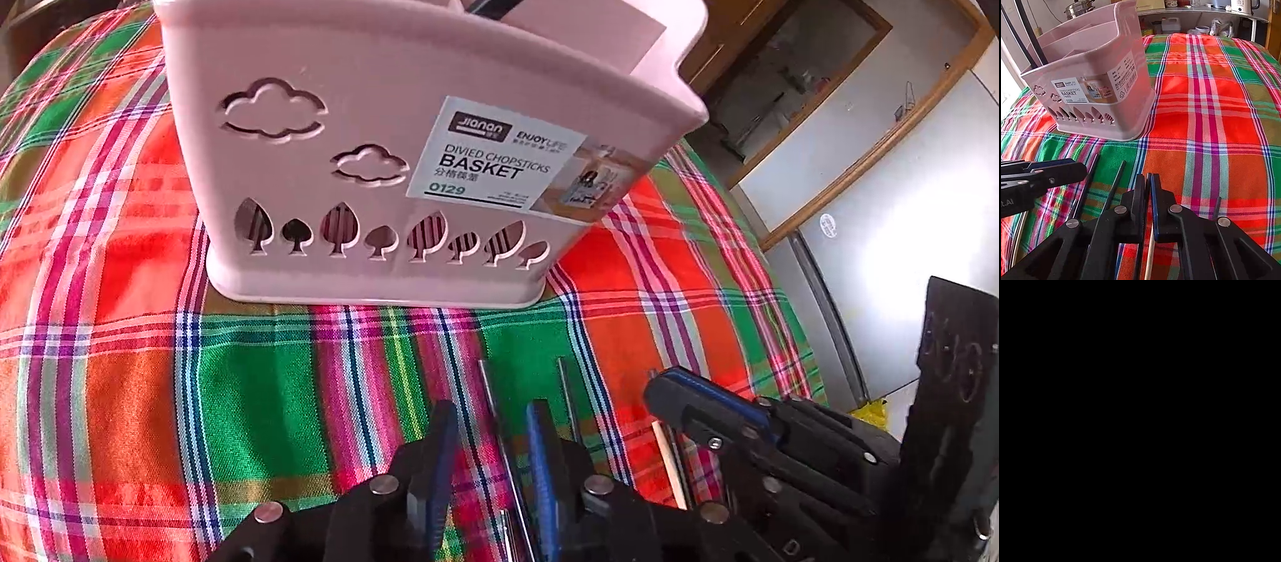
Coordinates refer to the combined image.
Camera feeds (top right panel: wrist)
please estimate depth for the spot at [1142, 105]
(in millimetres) 182
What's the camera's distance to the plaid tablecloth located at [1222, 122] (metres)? 0.162
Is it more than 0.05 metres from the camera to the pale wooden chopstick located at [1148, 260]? yes
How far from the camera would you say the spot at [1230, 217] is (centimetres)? 10.5
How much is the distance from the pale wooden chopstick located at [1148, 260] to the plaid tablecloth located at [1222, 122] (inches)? 6.4
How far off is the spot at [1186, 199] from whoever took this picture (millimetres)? 125
